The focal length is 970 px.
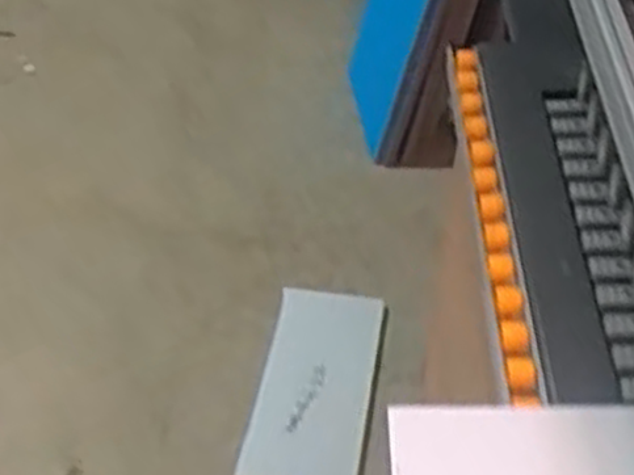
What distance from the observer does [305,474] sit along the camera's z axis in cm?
163.1

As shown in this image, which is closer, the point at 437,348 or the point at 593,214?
the point at 593,214

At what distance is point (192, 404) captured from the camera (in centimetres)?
173.2

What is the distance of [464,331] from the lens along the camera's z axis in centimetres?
187.5

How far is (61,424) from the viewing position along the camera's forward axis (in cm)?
169.5

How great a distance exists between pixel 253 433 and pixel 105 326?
0.356 metres

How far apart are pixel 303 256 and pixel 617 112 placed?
110.5 cm

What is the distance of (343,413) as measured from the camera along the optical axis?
169.6 cm

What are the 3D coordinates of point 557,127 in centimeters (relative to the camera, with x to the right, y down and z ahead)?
(28.0, -12.7, 113.7)

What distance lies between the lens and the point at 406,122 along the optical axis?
83.53 inches

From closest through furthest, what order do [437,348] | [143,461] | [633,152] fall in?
[633,152] < [143,461] < [437,348]

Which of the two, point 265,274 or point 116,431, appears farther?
point 265,274

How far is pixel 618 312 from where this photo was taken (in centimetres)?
93.6

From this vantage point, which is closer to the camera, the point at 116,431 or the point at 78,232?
the point at 116,431

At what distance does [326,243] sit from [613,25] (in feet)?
3.581

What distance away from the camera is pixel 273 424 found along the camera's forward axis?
5.590ft

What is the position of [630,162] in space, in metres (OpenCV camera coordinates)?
(0.306, -0.073, 0.951)

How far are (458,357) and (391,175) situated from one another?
1.683 ft

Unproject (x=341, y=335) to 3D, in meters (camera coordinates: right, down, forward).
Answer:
(0.047, 0.183, 1.808)

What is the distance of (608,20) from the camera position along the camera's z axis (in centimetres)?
104.5

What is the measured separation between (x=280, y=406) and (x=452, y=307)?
0.415 m

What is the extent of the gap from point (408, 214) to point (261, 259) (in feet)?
1.122

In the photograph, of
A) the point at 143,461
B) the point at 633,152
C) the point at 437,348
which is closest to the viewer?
the point at 633,152
